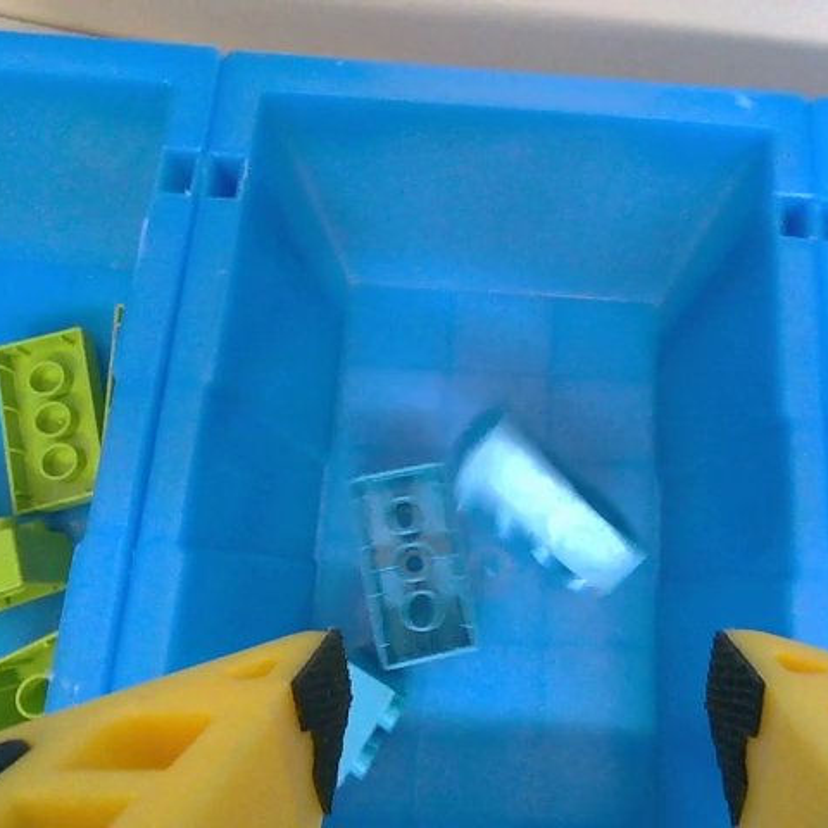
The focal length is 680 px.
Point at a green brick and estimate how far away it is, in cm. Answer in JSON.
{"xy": [14, 564], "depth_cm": 21.1}
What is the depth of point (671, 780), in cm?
21.8
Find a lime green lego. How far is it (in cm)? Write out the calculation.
Pixel: (49, 378)
Edge pixels: (41, 337), (63, 507)
Span in pixels = √((63 − 41)² + (507 − 337)²) = 171 px
Real span ≈ 6.3 cm
Distance = focal length × real span ÷ span in pixels = 680 × 6.3 ÷ 171 = 25.1 cm
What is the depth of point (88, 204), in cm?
21.5
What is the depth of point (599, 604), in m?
0.25
